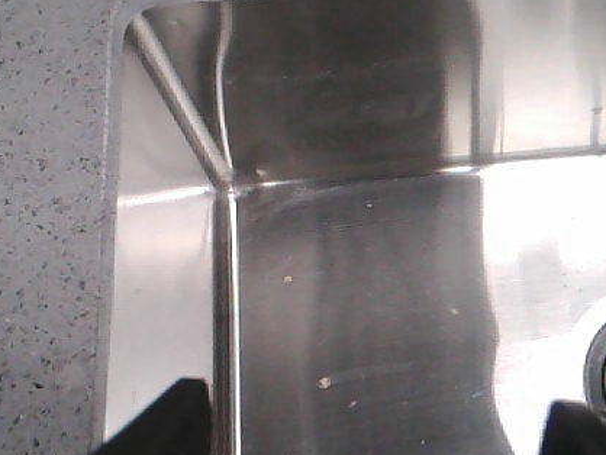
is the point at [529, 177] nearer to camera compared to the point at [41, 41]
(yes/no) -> no
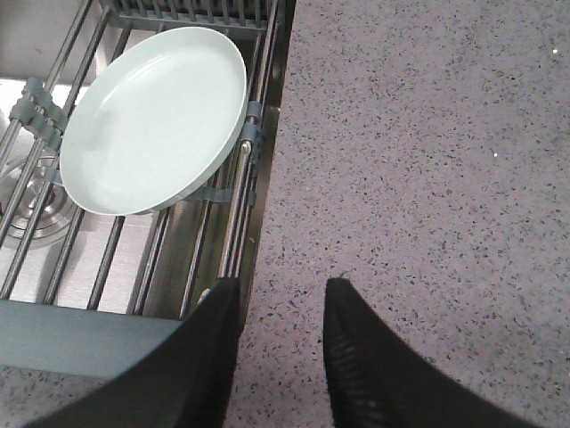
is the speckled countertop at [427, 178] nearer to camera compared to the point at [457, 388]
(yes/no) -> no
